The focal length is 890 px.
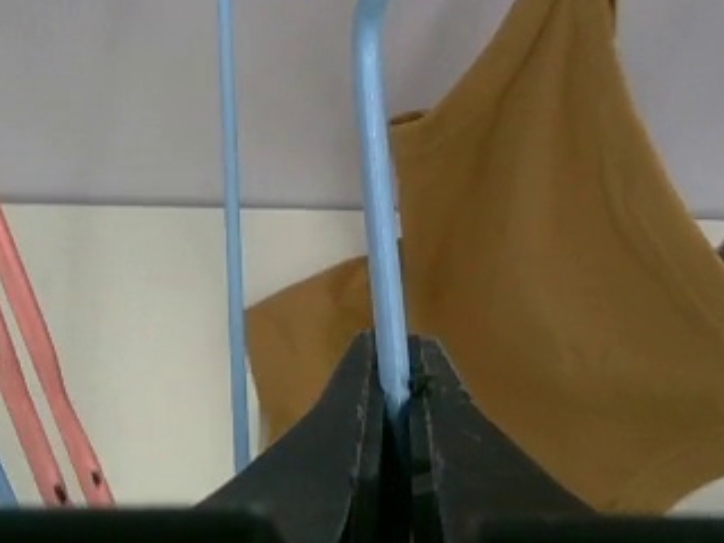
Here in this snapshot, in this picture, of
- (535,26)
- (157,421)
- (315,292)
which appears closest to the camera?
(535,26)

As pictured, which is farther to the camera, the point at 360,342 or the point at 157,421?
the point at 157,421

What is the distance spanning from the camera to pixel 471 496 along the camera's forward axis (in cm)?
8.2

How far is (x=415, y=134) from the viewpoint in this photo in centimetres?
54.0

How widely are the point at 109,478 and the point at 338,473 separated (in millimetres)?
536

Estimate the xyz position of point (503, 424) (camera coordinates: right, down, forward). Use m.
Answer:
(0.091, 0.097, 0.560)

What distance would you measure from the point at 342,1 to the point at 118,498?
13.72 inches

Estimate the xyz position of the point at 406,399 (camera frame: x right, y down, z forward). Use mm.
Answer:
(6, 16, 113)

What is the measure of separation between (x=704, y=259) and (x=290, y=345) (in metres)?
0.346

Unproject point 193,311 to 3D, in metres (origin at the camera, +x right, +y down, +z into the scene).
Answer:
(-0.124, 0.029, 0.666)

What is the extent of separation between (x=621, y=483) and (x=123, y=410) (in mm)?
341

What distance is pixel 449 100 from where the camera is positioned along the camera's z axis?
1.684 ft

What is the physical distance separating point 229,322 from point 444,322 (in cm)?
15.5

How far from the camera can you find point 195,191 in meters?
0.702

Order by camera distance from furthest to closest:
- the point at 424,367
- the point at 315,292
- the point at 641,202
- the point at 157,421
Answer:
the point at 315,292, the point at 157,421, the point at 641,202, the point at 424,367

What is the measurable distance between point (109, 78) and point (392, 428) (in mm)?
528

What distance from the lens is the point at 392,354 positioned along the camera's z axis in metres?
0.130

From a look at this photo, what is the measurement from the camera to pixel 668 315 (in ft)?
1.279

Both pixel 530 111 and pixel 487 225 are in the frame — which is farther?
pixel 487 225

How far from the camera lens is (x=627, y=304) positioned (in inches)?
16.32

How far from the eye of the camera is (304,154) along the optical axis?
679mm

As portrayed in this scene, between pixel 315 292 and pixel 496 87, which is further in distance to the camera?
pixel 315 292

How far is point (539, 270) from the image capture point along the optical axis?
1.573ft
